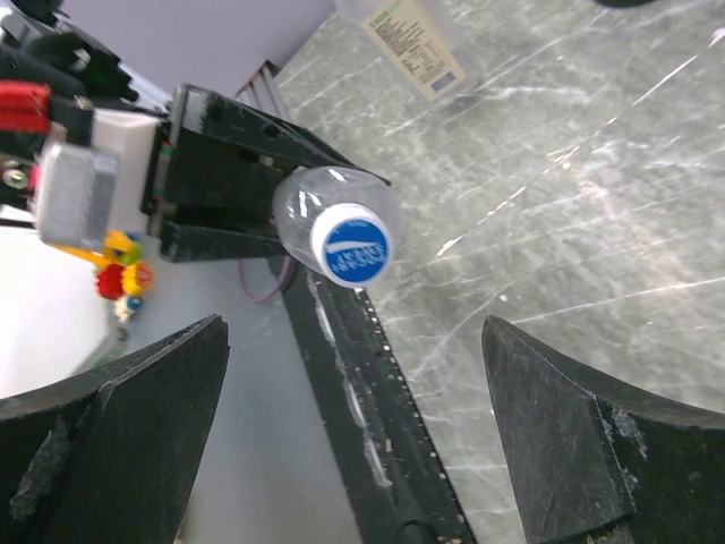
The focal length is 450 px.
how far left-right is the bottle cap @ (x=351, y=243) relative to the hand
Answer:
left by 2 mm
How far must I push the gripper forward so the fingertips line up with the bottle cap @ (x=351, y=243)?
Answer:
approximately 33 mm
